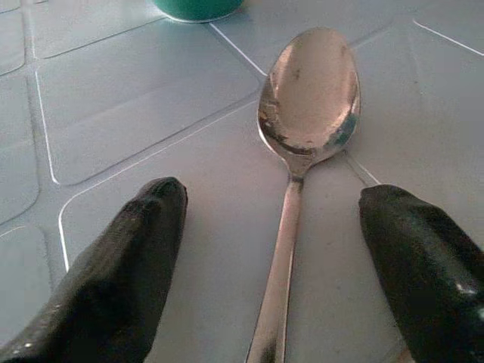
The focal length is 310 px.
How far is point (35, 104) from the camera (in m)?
0.142
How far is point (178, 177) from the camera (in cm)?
11.2
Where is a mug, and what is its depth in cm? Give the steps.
Pixel: (187, 14)
Edge pixels: (162, 11), (234, 11)
Size in pixels = 234 − 162 = 72 px
Real size ≈ 4.4 cm
Distance = focal length × real size ÷ size in pixels = 310 × 4.4 ÷ 72 = 18.9 cm
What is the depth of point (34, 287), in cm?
8.8
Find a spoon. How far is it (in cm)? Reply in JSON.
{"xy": [308, 115], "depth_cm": 11.8}
